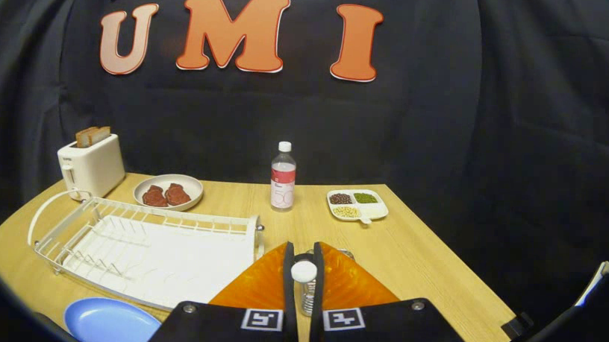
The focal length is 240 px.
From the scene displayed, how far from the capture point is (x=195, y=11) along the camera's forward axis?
54.7cm

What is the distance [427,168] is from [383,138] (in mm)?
223

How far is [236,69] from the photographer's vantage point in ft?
2.14

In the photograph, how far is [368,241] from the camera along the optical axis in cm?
49.2

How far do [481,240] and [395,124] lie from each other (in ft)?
2.08

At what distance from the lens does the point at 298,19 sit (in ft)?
1.96

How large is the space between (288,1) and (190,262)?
0.81 meters

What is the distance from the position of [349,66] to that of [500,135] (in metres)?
0.60

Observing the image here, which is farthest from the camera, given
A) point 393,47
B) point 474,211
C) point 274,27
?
point 474,211

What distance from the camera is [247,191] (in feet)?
2.25

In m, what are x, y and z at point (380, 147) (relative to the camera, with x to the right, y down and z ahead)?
(0.262, -0.087, 0.805)

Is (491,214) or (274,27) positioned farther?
(491,214)

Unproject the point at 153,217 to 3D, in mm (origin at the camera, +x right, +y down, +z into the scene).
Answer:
(-340, 131, 472)

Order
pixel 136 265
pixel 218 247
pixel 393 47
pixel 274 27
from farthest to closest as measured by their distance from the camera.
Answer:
pixel 393 47 > pixel 274 27 > pixel 218 247 > pixel 136 265

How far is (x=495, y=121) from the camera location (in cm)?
65.2

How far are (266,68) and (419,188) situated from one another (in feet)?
2.39

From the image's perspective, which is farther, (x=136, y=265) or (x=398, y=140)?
(x=398, y=140)

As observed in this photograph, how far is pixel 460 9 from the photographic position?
1.870 ft

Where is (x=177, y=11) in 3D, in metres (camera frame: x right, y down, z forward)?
(-0.411, -0.571, 0.538)

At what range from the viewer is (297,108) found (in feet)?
2.37

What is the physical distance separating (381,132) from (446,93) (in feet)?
0.98

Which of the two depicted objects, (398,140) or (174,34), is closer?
(174,34)

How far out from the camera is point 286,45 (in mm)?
633
